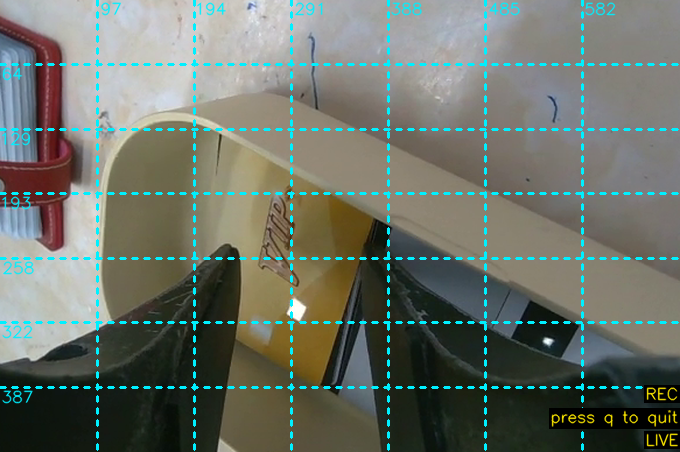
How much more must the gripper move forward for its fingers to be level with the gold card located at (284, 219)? Approximately 13 mm
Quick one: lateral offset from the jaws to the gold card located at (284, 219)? 5 mm to the left
